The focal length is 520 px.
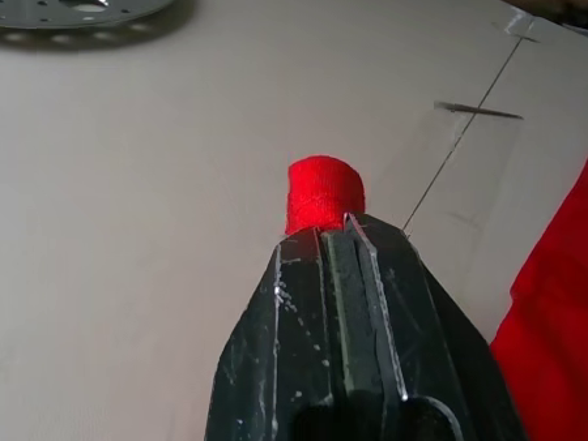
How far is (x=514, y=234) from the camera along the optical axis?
0.838 ft

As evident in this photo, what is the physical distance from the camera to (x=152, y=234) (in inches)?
7.45

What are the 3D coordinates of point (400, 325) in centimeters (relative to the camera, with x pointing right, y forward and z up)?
(1.3, 6.1, -1.2)

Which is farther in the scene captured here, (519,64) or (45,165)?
(519,64)

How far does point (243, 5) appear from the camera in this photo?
0.350 m

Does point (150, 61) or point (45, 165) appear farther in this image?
point (150, 61)

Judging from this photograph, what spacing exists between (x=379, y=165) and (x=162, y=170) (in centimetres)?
11.1

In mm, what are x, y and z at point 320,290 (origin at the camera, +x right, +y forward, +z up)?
(3, 67, -9)

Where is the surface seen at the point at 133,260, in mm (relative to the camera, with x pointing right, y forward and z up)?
(-56, 179, -14)

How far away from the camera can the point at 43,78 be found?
233 mm

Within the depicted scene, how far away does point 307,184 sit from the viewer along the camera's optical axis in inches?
4.22

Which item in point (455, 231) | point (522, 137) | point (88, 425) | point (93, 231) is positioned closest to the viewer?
point (88, 425)

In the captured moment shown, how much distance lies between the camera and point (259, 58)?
1.001 ft

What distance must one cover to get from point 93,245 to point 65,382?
0.169 ft

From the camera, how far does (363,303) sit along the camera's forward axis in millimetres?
67

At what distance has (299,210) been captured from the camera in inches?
4.07

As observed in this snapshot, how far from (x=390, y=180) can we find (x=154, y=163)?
115 mm

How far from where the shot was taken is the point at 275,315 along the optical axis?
6.3cm

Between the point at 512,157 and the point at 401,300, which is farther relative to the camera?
the point at 512,157

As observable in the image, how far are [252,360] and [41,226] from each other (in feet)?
0.470

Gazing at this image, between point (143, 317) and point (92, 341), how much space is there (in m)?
0.017

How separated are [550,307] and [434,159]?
0.328 ft

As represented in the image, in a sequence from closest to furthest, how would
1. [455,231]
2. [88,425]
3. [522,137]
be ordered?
[88,425], [455,231], [522,137]
